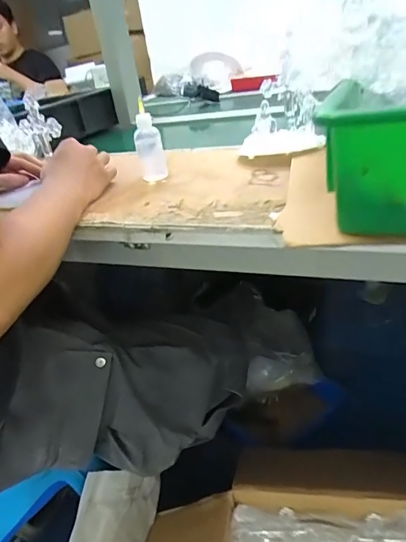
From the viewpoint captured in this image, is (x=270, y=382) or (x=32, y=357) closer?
(x=32, y=357)

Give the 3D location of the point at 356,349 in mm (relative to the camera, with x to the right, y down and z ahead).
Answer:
(477, 244, 1310)

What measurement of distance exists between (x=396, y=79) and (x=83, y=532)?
0.683 m

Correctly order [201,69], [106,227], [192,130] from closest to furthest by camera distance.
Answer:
[106,227], [192,130], [201,69]

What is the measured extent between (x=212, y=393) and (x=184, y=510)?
0.807ft

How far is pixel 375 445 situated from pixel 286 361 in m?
0.475

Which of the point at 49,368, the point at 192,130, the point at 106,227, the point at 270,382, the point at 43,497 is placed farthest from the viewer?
the point at 192,130

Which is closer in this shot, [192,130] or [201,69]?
[192,130]

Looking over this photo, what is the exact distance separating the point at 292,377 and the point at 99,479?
562 millimetres

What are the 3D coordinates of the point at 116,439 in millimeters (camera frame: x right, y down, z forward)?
(-106, 208, 522)

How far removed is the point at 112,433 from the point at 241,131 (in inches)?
31.77

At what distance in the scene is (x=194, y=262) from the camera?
467mm

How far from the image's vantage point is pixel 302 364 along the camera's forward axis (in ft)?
3.375

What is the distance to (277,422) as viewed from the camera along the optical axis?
3.589 ft

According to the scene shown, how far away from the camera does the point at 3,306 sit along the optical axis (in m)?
0.322

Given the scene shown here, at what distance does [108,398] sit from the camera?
20.25 inches

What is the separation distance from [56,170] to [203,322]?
0.293 m

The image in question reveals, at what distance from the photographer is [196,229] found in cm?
43.2

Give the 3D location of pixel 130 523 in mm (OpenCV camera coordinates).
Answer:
(-116, 400, 671)

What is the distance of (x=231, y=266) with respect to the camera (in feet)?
1.470

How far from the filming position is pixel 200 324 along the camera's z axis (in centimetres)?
62.4

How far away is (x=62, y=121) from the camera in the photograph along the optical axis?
40.22 inches

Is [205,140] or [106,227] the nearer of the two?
[106,227]
